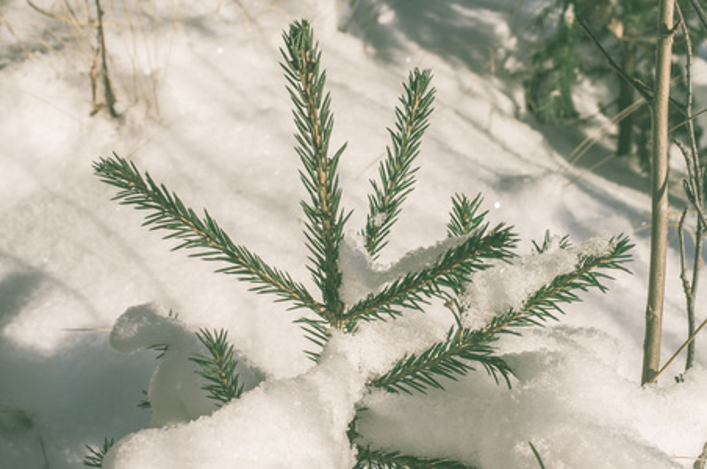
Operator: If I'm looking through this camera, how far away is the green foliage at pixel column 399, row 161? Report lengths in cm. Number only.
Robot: 47.1
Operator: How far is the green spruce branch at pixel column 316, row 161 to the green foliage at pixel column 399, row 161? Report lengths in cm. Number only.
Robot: 6.1
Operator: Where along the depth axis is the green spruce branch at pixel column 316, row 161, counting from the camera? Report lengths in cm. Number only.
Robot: 42.7
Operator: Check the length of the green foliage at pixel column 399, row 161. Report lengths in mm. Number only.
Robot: 104
